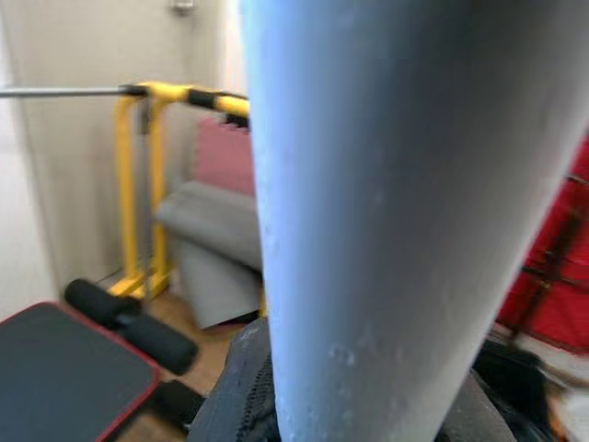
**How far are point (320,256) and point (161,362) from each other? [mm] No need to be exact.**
624 mm

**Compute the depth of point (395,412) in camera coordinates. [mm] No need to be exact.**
62 mm

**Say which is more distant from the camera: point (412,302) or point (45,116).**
Point (45,116)

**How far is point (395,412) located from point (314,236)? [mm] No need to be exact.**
35 mm

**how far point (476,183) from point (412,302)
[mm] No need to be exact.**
18 mm

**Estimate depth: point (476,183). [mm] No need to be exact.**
47 mm

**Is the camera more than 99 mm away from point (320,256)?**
No

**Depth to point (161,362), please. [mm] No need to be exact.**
592 mm

